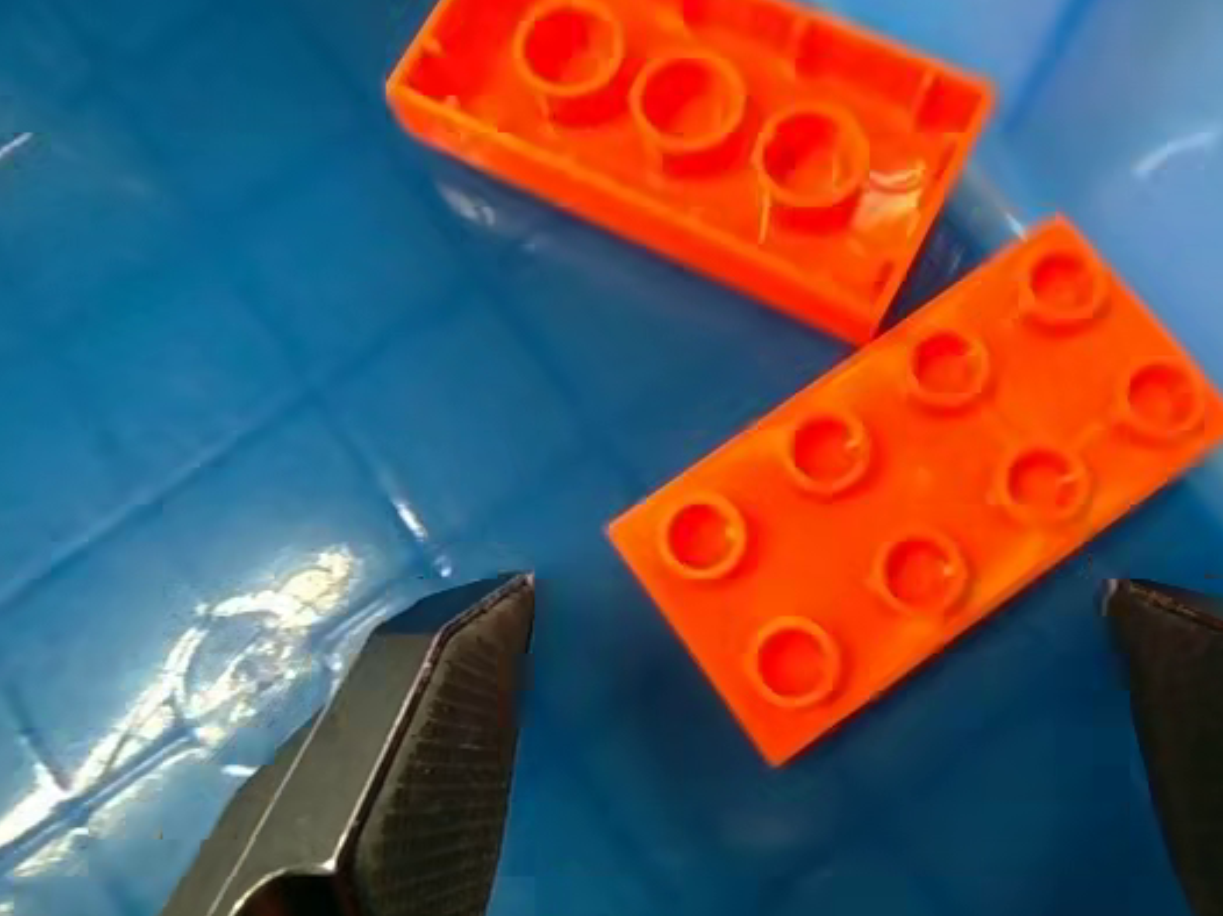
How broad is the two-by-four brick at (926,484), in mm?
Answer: The width of the two-by-four brick at (926,484) is 29 mm.
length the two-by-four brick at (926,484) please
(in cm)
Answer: At full length, the two-by-four brick at (926,484) measures close to 6.0 cm.
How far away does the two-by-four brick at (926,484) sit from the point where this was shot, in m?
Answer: The estimated depth of the two-by-four brick at (926,484) from the camera is 0.094 m.
